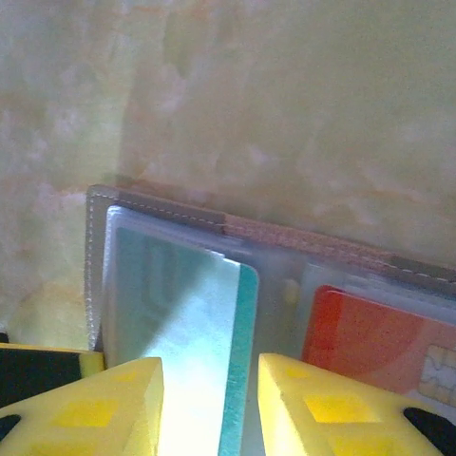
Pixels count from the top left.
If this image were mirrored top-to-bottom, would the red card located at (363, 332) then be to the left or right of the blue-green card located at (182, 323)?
right
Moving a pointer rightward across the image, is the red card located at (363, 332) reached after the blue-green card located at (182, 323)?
yes
